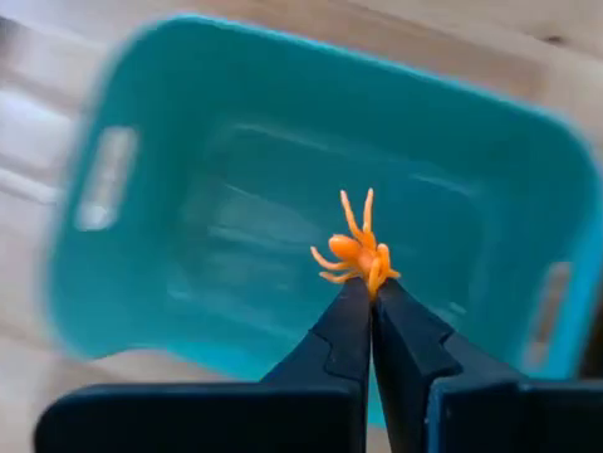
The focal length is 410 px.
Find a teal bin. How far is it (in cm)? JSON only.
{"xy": [273, 118], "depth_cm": 23.1}
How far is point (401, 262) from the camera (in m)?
0.230
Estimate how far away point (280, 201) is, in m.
0.233
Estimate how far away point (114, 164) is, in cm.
19.7
